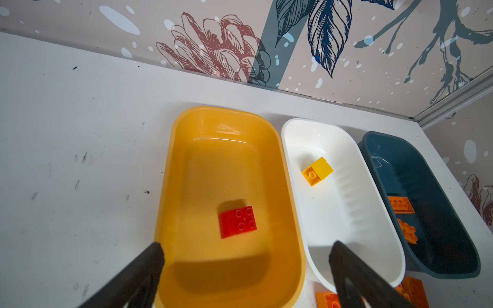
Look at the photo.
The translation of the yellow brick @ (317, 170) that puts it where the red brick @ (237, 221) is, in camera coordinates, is 14.0 cm to the left, 5.8 cm down and 7.2 cm back.
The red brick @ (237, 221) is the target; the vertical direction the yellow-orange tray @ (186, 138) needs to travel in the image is down.
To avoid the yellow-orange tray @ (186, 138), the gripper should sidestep right.
